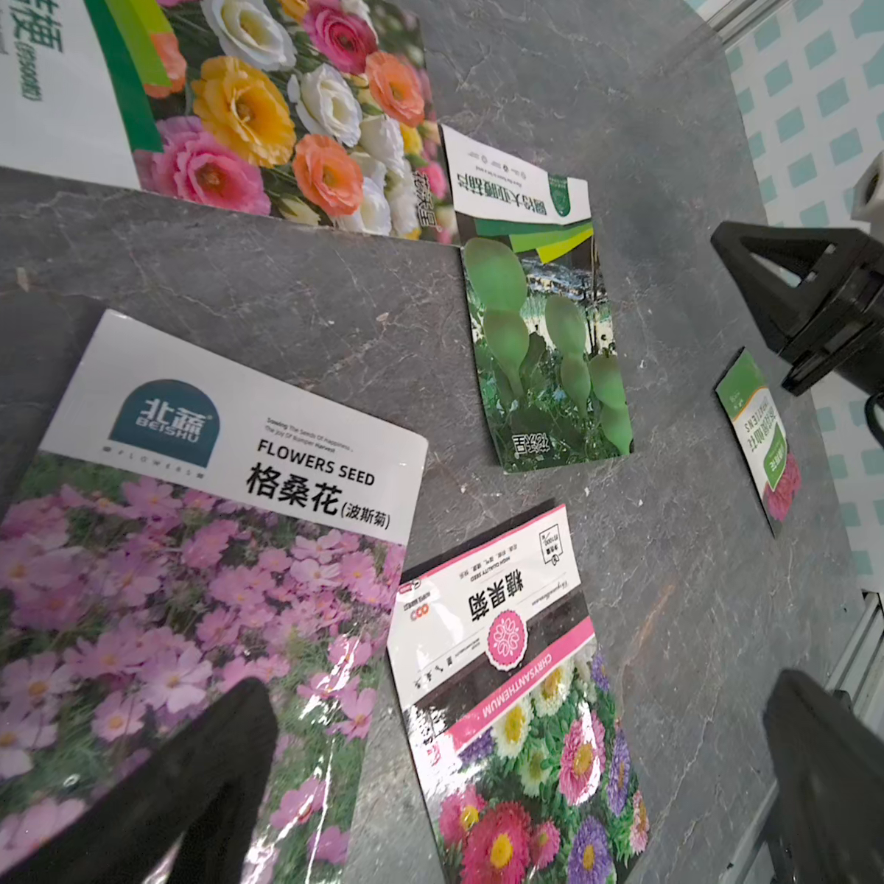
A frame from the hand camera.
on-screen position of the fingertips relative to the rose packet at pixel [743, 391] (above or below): below
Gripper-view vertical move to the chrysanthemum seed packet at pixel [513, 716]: down
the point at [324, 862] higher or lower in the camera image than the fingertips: lower
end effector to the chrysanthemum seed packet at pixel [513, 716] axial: 3.2 inches
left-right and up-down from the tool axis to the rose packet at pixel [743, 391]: right 8.4 inches, down 3.6 inches
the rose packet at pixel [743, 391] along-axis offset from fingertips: 14.4 inches
